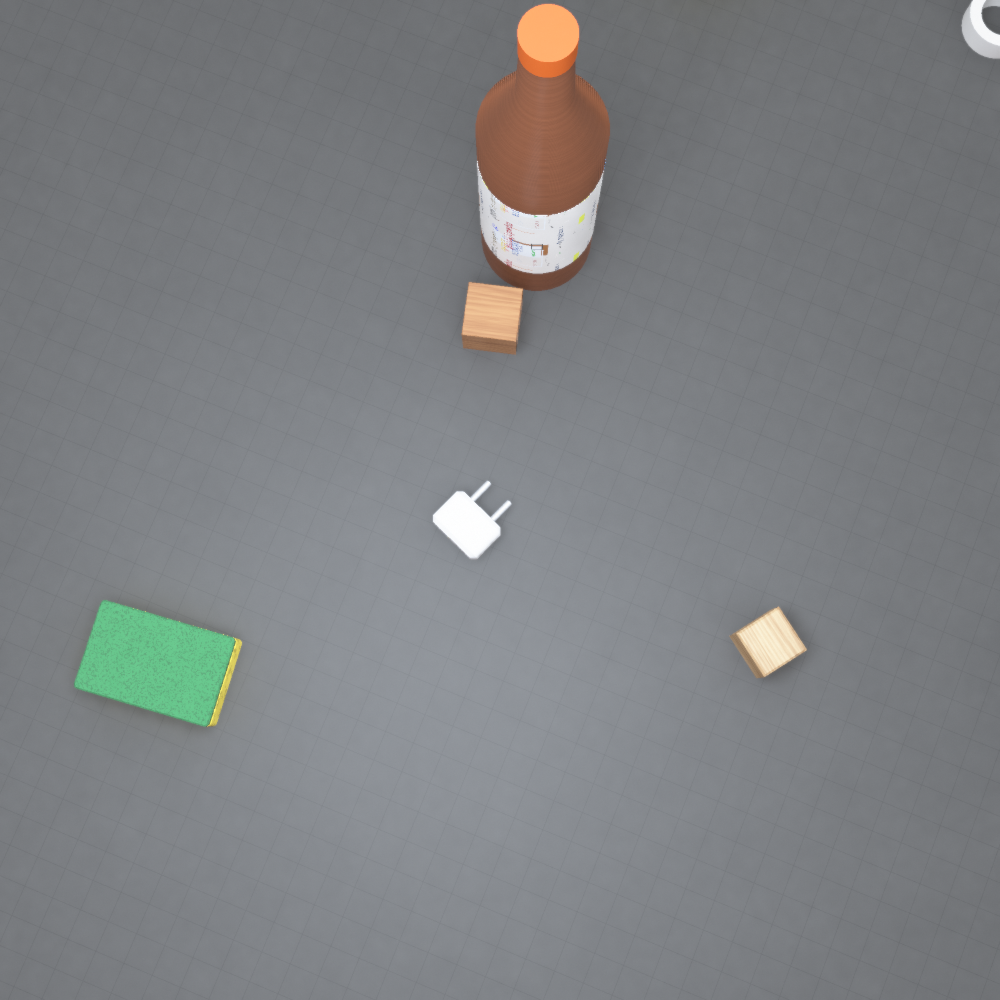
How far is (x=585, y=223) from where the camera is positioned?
0.888 m

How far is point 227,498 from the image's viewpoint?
966 millimetres

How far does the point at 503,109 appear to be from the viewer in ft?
2.531

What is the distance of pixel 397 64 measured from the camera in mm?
1011

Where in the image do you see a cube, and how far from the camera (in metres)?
[492, 318], 0.946 metres

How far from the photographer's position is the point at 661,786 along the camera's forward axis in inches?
36.83

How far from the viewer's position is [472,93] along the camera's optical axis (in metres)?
1.008

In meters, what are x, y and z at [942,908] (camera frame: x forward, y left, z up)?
(0.923, -0.285, -0.263)

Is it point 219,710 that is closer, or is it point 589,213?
point 589,213

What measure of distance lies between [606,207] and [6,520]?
461mm

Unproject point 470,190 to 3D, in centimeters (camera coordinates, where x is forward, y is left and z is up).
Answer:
(99.7, 2.1, 21.5)

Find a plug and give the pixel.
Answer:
(469, 522)

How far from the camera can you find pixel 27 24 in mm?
1017

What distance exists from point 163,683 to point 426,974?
0.252 meters

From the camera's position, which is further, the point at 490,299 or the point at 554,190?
the point at 490,299

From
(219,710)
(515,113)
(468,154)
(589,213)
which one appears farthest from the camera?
(468,154)

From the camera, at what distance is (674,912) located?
92.4 centimetres

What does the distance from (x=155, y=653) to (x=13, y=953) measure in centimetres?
21.4

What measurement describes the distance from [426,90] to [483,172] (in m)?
0.212
